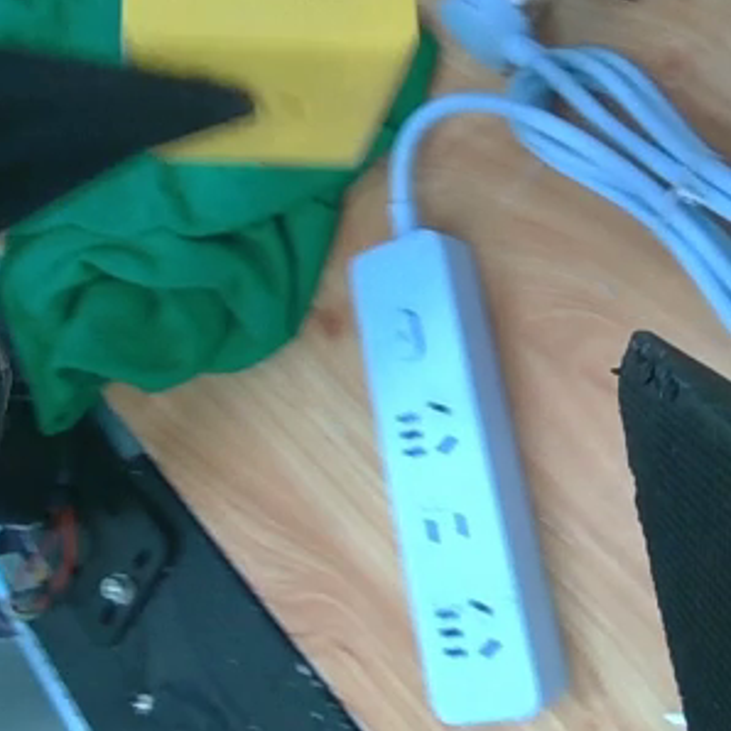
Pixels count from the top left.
Query: how wide would u say the power strip at pixel (489,639) is
Result: 0.049 meters.
Query: Along whichever side is longest, how long is the power strip at pixel (489,639)?
Result: 0.173 meters.
Query: camera to the yellow cube at pixel (273,6) distance pls
Result: 0.208 meters.
